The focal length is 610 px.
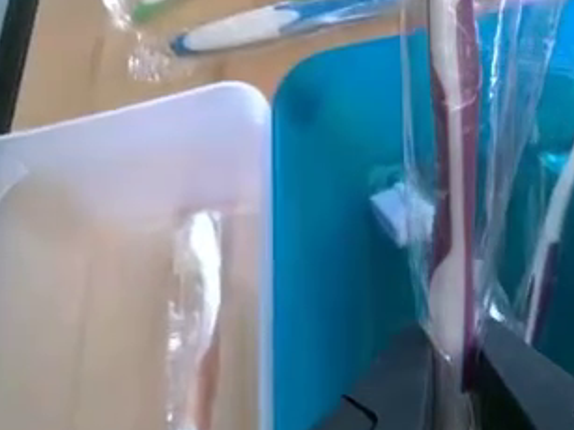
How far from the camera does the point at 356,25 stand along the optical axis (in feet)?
0.928

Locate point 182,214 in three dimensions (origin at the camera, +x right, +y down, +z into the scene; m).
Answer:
(-0.042, 0.000, 0.267)

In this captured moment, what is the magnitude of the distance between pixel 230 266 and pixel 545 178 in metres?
0.124

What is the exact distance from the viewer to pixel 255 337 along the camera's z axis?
22.9cm

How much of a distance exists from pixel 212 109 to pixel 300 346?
8.9cm

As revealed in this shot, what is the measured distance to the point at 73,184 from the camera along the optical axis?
25.6 cm

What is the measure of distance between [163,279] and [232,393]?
72mm

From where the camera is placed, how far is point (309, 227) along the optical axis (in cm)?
19.8

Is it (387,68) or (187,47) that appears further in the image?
(187,47)

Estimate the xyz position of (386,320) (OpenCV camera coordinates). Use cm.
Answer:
(3.6, 3.8, 21.7)

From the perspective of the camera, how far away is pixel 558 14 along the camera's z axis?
0.176m

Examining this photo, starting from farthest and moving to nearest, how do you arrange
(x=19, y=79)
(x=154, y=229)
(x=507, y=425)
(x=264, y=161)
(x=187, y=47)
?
(x=19, y=79)
(x=187, y=47)
(x=154, y=229)
(x=264, y=161)
(x=507, y=425)

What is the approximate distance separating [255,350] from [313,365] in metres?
0.053

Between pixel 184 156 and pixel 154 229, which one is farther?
pixel 154 229

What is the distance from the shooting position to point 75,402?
257 mm

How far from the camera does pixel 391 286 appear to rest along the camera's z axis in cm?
22.1

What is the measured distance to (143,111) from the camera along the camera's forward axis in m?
0.221

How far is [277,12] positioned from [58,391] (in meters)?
0.193

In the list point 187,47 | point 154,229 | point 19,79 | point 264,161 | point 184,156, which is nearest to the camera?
point 264,161

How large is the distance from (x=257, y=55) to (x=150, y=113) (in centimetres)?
9.5

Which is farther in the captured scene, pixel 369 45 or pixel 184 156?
pixel 184 156

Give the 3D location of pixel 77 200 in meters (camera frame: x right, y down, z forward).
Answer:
(-0.083, -0.005, 0.265)

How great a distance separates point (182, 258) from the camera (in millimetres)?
253
